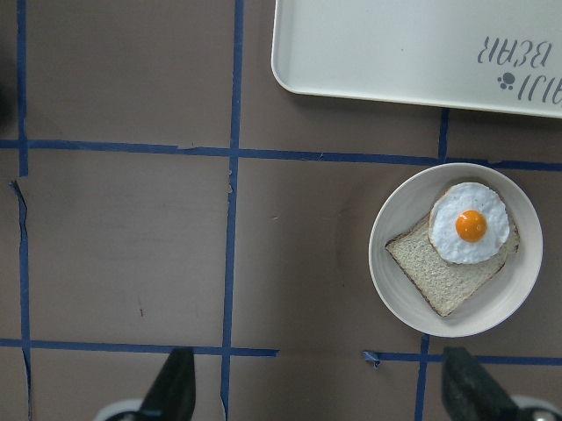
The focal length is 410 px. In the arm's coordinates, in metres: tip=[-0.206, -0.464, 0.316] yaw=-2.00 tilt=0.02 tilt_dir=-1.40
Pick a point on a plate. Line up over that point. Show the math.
Plate: at (392, 289)
Where the gripper would land: (289, 234)
Offset right in the picture ≈ 0.118 m
Offset up in the picture ≈ -0.064 m
Picture right, in the arm's axes = (cos(yaw), sin(yaw)) = (cos(-2.00), sin(-2.00)) = (-0.416, -0.909)
Picture up, in the arm's axes = (-sin(yaw), cos(yaw)) = (0.909, -0.416)
Move = offset right * picture right + offset up * picture up = 0.118 * (-0.416, -0.909) + (-0.064) * (0.909, -0.416) = (-0.107, -0.081) m
Target = tip + move = (-0.206, -0.464) + (-0.107, -0.081) = (-0.313, -0.545) m
Distance to move = sqrt((-0.107)^2 + (-0.081)^2) = 0.134 m
Lined up before the move (within 0.02 m)? 0.134 >= 0.02, so no
